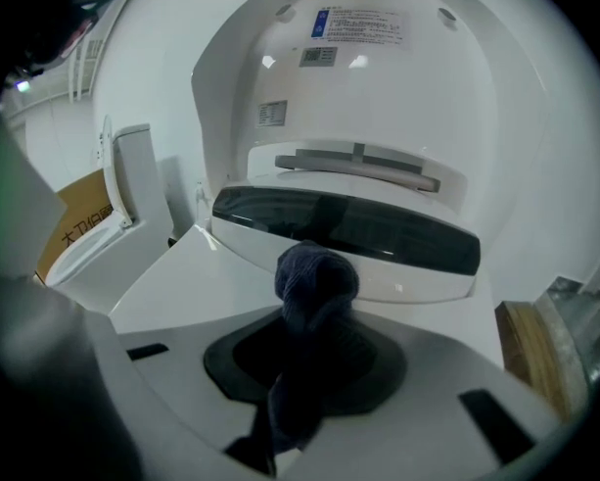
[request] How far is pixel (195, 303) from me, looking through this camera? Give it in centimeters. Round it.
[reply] Around 13cm.
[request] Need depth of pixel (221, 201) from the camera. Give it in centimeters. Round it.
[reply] Maybe 17cm.
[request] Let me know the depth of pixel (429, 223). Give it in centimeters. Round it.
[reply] It's 10cm away.
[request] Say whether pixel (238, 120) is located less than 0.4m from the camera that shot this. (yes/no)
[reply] Yes
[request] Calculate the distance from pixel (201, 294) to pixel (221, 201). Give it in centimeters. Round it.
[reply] Roughly 11cm.
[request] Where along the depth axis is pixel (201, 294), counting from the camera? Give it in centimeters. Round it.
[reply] Pixel (201, 294) sits about 13cm away.
